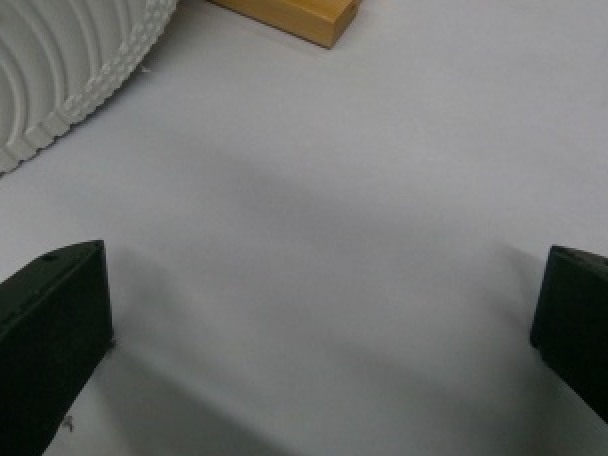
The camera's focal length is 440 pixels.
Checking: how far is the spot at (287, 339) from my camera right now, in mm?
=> 96 mm
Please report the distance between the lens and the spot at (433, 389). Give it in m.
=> 0.092 m
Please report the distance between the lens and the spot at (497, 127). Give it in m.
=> 0.124 m
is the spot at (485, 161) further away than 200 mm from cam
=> no
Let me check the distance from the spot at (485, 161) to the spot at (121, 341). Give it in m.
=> 0.102 m
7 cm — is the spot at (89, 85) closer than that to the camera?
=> no
